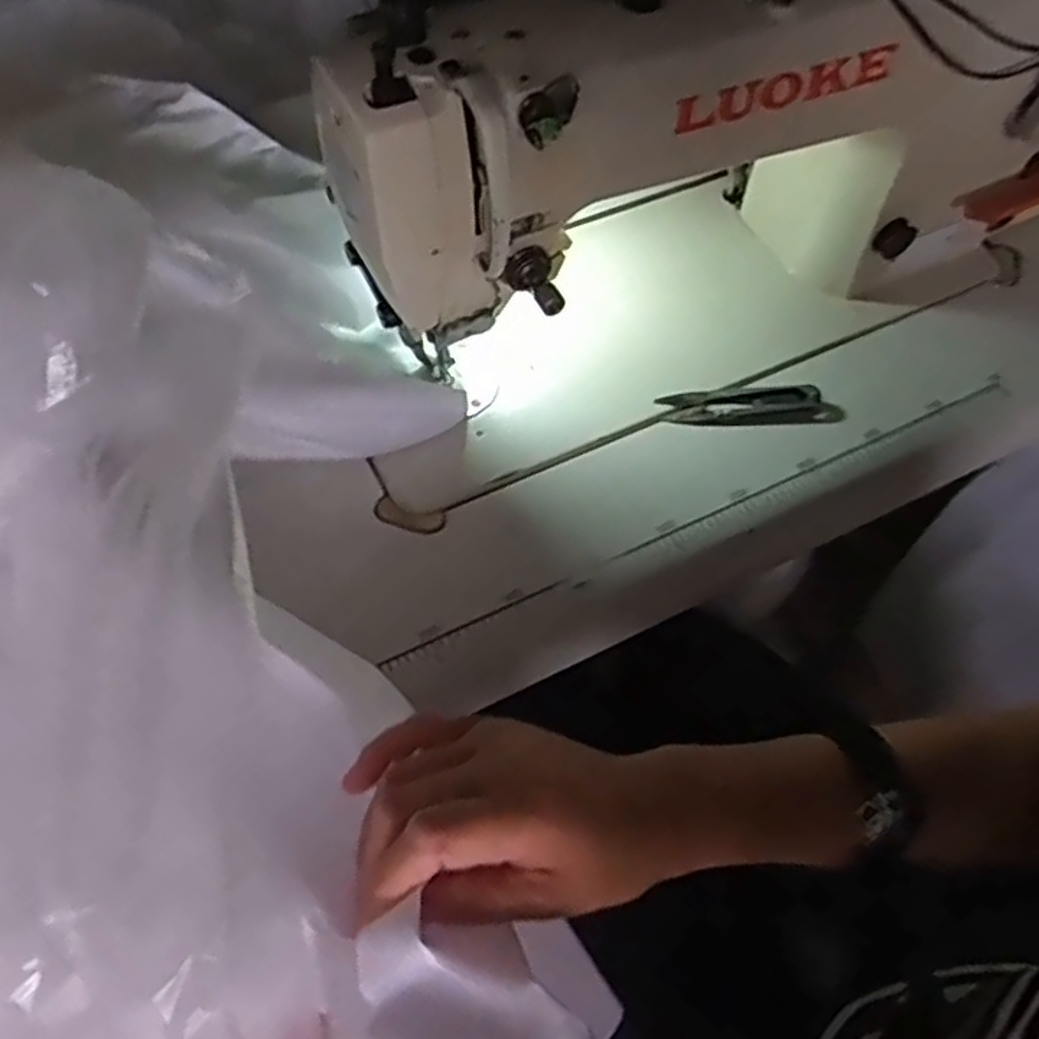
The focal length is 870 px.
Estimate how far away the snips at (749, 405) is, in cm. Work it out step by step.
Opposite edges: (662, 416), (840, 410)
True size ≈ 11.4 cm
Apparent size = √((840 - 662)² + (416 - 410)²) = 178 px
Depth = focal length × true size / apparent size = 870 × 11.4 / 178 = 55.7 cm
